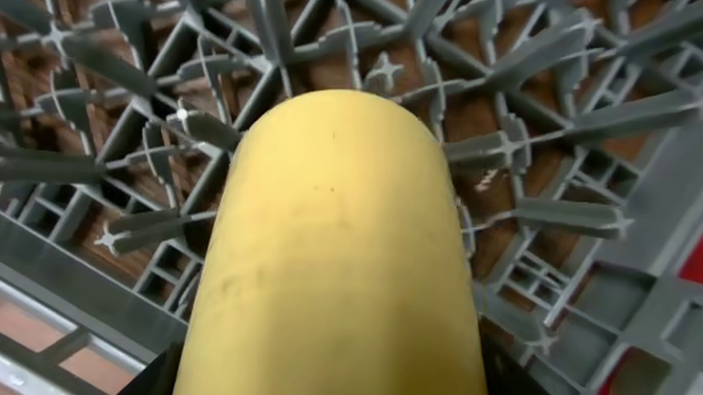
What distance separates the surface at <160, 228> from the camera? Tell me briefly. Maybe 0.191 m.
Is the small yellow cup near <334, 278> less than 0.1 m out from the lens? yes
Please report the distance between the lens and the pegs near <637, 116>. Answer in a sentence. I'd estimate 0.187 m.
Work out which of the surface at <377, 137> and the surface at <497, 104> is closer to the camera. Tell me briefly. The surface at <377, 137>.
What's the depth to the surface at <554, 244>? Tell me briefly. Around 0.257 m.
At what distance from the camera does the surface at <231, 36> appear? Tell me briefly. About 0.225 m.
